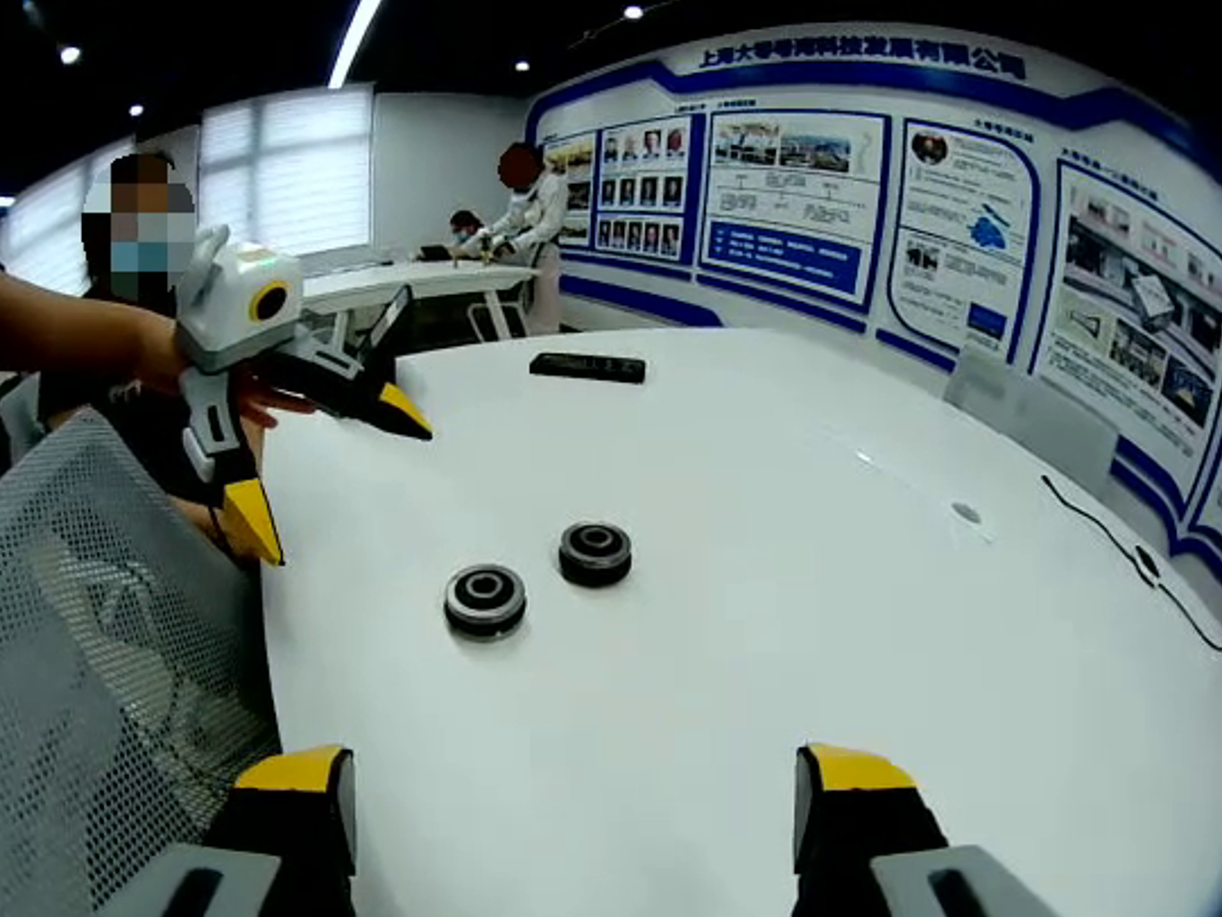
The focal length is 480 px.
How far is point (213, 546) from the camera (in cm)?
24.6
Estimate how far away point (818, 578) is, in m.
0.295
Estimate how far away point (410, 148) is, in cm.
291.4
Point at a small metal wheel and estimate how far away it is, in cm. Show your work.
Location: (594, 546)
Opposite edges: (560, 554), (630, 554)
Apparent span = 630 - 560 = 70 px
Real span ≈ 4.1 cm
Depth = focal length × real span / apparent span = 480 × 4.1 / 70 = 28.1 cm
